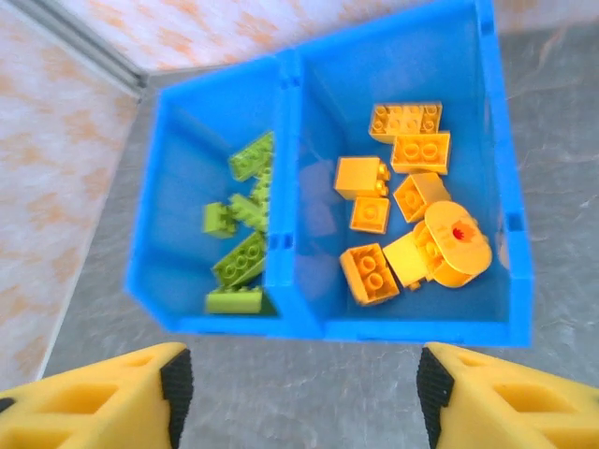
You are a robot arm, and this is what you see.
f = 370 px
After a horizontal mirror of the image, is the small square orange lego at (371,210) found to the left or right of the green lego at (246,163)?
left
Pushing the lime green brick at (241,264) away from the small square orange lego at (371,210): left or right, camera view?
left
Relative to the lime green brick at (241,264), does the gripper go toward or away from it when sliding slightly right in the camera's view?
away from
